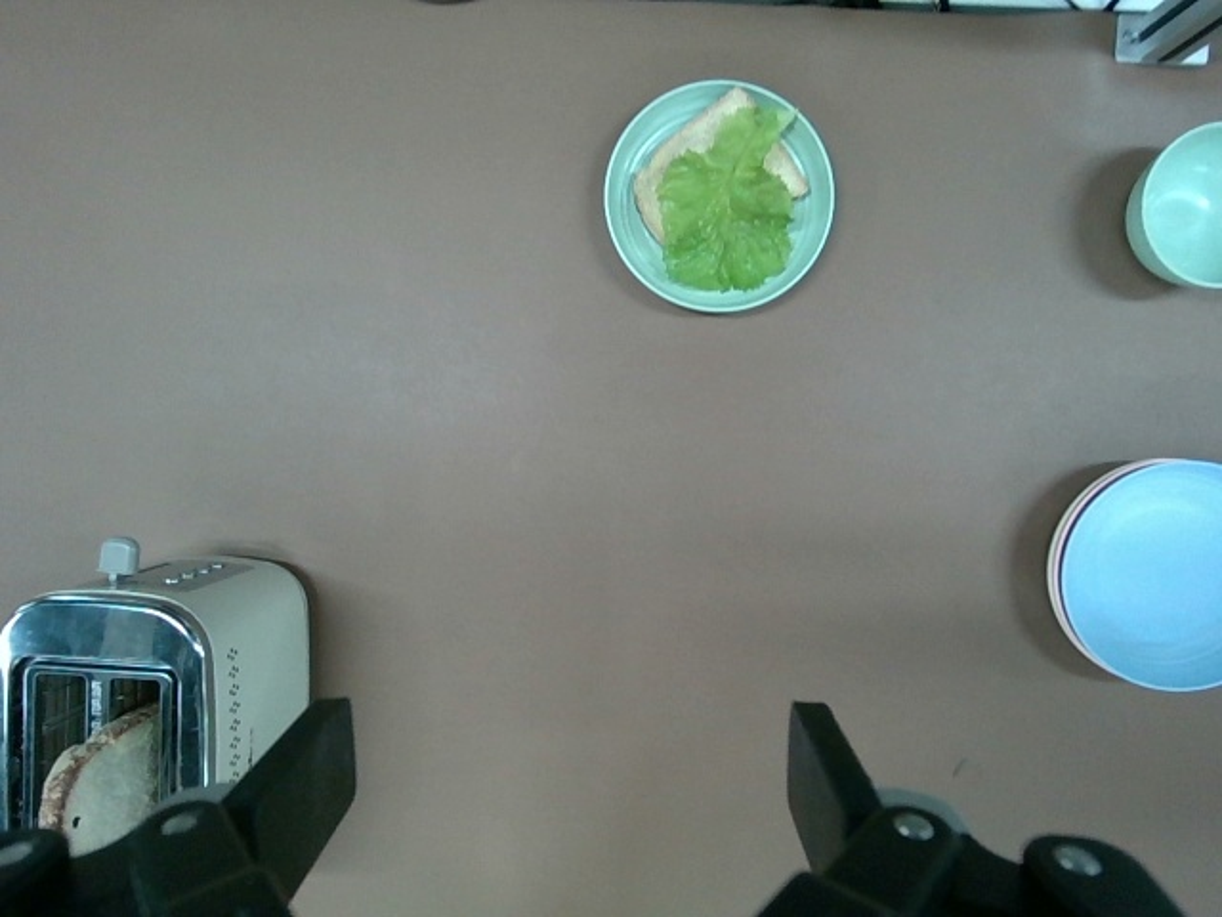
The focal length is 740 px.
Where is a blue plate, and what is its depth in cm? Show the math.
Pixel: (1148, 574)
Edges: (1134, 463), (1134, 684)
Apparent size = 684 - 463 = 221 px
Real size: about 19.5 cm
Distance from the camera = focal length * real size / apparent size = 740 * 19.5 / 221 = 65.3 cm
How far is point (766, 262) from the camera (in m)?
0.643
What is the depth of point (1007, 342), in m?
0.661
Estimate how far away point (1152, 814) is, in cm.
67.7
